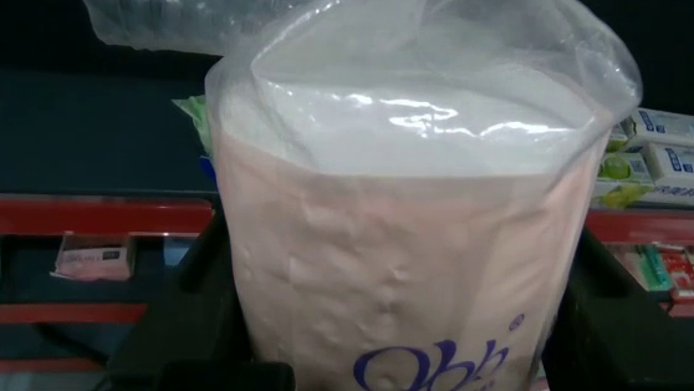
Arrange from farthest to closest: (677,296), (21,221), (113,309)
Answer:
(677,296) → (113,309) → (21,221)

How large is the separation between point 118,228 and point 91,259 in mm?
416

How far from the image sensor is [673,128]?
41.5cm

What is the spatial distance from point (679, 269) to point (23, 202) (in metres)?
1.210

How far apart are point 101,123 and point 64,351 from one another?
87.7 cm

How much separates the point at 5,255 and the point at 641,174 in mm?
961

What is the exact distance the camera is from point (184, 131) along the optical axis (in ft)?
1.344

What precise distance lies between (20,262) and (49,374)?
0.486 meters

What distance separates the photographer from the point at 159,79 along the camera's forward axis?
17.00 inches

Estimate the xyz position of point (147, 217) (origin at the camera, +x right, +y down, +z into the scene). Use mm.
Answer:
(-184, 20, 377)

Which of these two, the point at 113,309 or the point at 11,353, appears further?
the point at 11,353

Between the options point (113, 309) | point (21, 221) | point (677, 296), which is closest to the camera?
point (21, 221)

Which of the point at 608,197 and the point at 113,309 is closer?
the point at 608,197

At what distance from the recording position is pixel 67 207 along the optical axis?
36.3 centimetres

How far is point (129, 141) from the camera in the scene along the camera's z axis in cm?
39.5

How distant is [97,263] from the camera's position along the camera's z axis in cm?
71.7

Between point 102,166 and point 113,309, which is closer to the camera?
point 102,166

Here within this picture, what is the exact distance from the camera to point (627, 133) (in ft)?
1.362

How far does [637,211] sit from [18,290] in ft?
3.059

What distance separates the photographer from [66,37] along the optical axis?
39.1cm

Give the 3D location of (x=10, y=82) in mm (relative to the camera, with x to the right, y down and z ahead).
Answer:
(-335, -113, 404)

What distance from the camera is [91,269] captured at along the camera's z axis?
714 mm

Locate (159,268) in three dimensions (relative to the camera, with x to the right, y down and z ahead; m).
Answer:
(-0.346, 0.135, 0.756)
